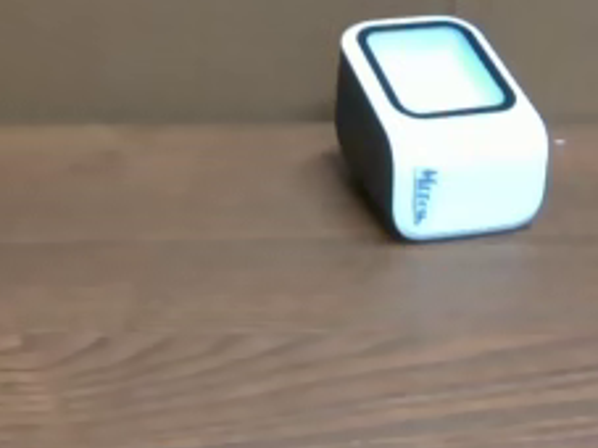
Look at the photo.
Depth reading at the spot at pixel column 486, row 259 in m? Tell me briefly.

0.475 m.

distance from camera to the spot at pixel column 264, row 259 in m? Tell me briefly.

0.461 m or so.

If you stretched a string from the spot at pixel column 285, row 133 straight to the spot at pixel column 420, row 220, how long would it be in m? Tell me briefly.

roughly 0.164 m

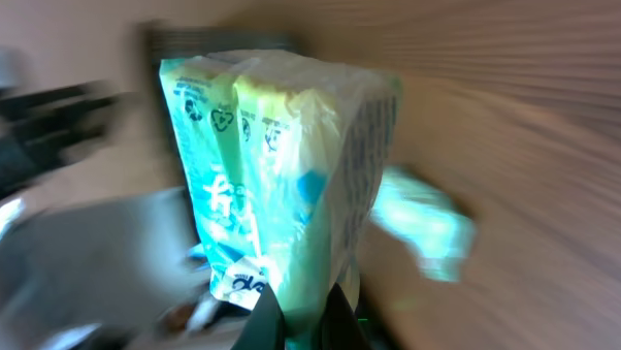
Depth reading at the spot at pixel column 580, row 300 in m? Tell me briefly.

0.209 m.

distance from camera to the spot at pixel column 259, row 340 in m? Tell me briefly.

0.062 m or so.

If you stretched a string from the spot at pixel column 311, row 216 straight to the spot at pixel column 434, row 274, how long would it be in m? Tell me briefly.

roughly 0.290 m

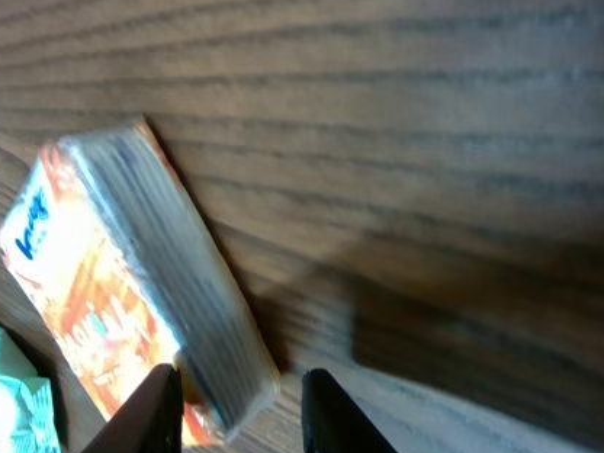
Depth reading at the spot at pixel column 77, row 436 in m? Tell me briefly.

0.216 m.

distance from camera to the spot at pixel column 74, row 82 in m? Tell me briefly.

0.122 m or so.

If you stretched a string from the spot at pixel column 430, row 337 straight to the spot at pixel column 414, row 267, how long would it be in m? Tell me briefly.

roughly 0.014 m

